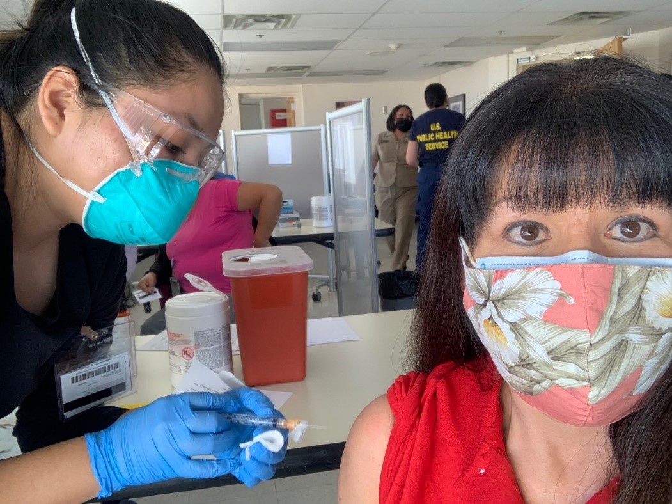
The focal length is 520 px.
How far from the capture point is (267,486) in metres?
2.09

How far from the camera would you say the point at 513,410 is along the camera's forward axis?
0.91 meters

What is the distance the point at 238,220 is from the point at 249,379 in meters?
1.45

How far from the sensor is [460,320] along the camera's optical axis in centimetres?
104

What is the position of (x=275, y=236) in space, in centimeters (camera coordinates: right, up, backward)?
(-40, 10, -350)

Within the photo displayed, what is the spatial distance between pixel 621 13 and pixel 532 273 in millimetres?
6284

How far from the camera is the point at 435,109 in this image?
4.53 meters

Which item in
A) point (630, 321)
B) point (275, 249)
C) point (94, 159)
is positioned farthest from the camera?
point (275, 249)

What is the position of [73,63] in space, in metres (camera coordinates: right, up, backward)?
(-0.46, 0.33, -0.91)

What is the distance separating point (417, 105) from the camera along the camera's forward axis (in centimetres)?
1138

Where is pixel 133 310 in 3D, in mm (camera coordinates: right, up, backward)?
(-1705, -492, -4406)

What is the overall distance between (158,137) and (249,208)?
178 centimetres

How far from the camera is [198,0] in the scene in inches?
182

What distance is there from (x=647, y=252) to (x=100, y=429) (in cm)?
114

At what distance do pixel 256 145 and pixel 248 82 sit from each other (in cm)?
584

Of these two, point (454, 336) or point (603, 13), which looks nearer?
point (454, 336)

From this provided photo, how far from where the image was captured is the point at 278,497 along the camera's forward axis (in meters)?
2.03

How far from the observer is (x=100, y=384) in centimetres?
123

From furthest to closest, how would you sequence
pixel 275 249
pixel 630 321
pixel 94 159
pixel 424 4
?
pixel 424 4 → pixel 275 249 → pixel 94 159 → pixel 630 321

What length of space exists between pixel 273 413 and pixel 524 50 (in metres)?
8.01

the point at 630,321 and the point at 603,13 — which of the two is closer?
the point at 630,321

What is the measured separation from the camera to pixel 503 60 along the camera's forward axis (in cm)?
823
